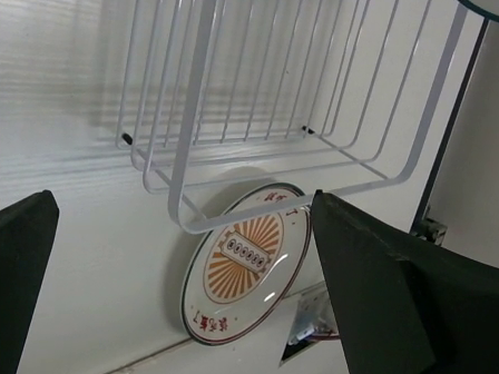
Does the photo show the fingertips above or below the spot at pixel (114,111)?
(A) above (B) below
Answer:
(B)
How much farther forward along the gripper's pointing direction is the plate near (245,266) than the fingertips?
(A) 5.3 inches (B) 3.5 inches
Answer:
(A)
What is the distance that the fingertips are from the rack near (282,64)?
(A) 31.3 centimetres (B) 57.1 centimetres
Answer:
(A)
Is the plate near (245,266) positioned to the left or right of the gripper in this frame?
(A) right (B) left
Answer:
(A)
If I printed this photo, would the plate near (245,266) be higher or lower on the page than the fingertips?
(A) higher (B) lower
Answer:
(B)
